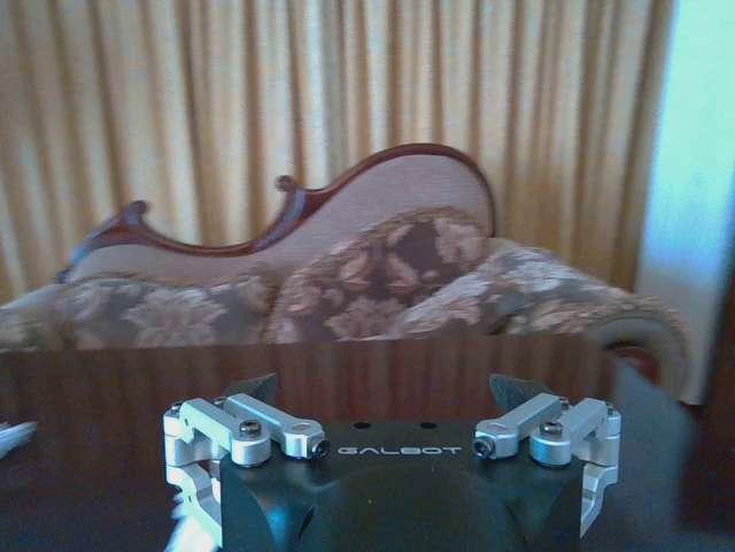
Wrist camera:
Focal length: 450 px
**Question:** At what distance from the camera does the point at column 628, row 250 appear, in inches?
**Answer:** Roughly 95.3 inches from the viewpoint.

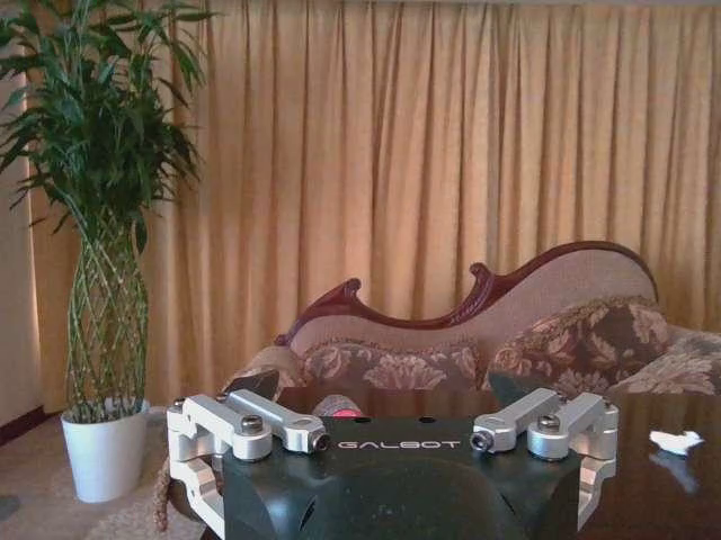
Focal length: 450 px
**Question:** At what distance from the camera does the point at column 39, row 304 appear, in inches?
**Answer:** Roughly 98.0 inches from the viewpoint.

